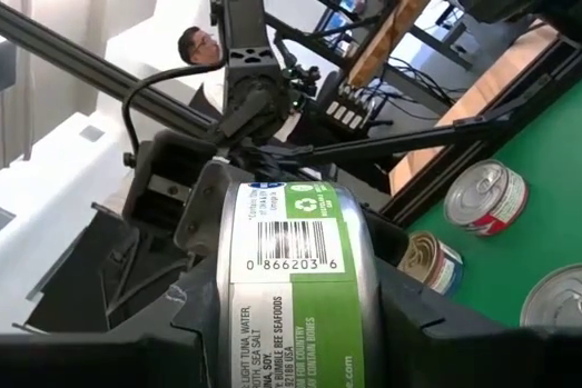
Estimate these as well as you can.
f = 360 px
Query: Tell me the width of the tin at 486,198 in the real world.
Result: Around 8.1 cm
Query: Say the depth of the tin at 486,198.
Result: Around 38.7 cm
